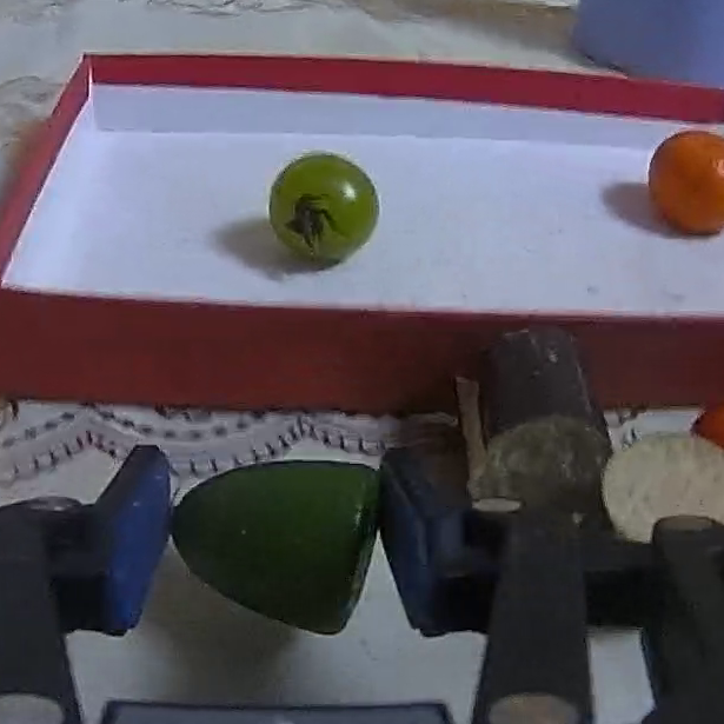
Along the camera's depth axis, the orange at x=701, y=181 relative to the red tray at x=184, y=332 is farther.
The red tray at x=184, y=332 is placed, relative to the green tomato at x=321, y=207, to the left in this shot.
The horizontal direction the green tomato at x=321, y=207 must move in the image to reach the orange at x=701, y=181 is right.
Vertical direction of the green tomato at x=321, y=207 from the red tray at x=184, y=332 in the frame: up
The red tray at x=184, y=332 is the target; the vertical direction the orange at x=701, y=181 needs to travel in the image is down.
